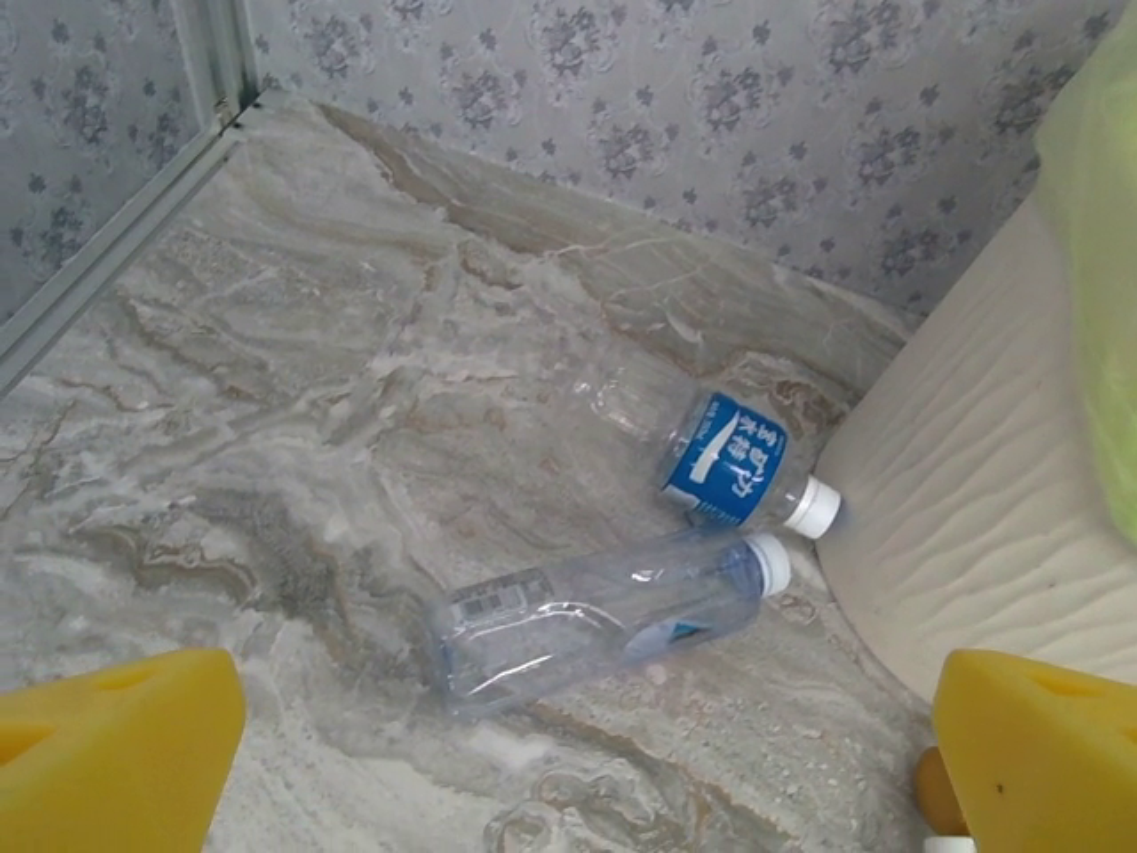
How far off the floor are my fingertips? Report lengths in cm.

24.7

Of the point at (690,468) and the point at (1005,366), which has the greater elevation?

point at (1005,366)

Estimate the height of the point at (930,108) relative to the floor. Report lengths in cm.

13.7

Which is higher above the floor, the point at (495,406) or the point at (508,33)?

point at (508,33)

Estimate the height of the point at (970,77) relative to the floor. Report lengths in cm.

16.2

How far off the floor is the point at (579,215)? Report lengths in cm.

0.0

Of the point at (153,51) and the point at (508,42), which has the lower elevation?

point at (153,51)

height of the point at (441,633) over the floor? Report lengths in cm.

4.8

